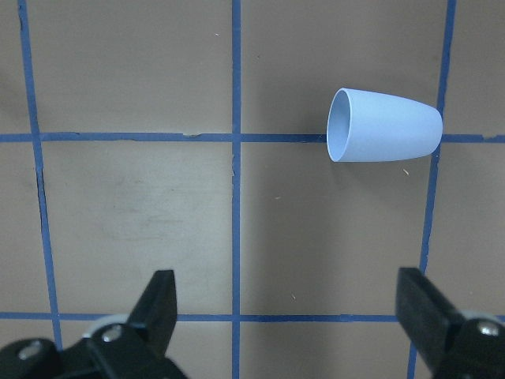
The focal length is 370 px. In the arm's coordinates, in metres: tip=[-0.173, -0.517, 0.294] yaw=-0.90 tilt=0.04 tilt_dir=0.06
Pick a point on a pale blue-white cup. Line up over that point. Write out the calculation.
Pale blue-white cup: at (374, 126)
Going straight down, the gripper lands at: (268, 178)
Offset right in the picture ≈ 0.102 m
Offset up in the picture ≈ 0.061 m
Picture right, in the arm's axes = (cos(yaw), sin(yaw)) = (cos(-0.90), sin(-0.90)) = (0.622, -0.783)
Picture up, in the arm's axes = (-sin(yaw), cos(yaw)) = (0.783, 0.622)
Move = offset right · picture right + offset up · picture up = 0.102 · (0.622, -0.783) + 0.061 · (0.783, 0.622) = (0.111, -0.042) m
New position = tip + move = (-0.173, -0.517) + (0.111, -0.042) = (-0.062, -0.559) m
Length of the move = √(0.111² + (-0.042)²) = 0.119 m
Lined up before the move (within 0.02 m)? 0.119 ≥ 0.02, so no
